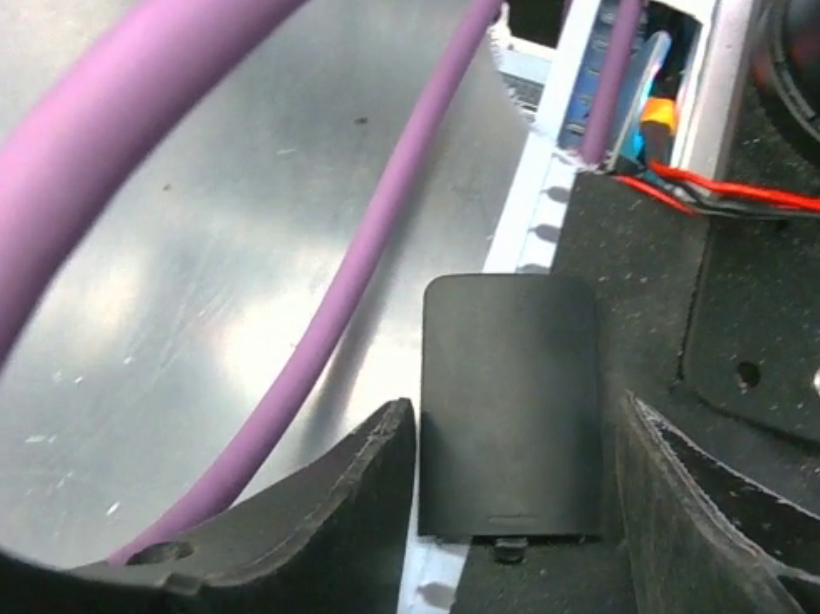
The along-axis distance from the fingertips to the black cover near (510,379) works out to 8mm.
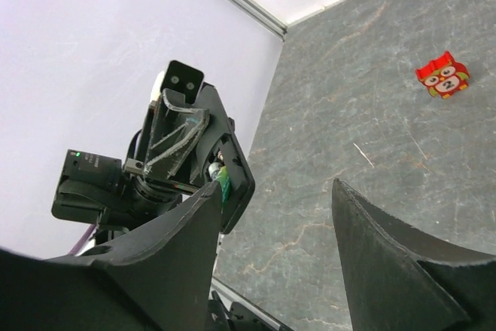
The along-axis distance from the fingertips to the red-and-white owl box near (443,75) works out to 275mm.
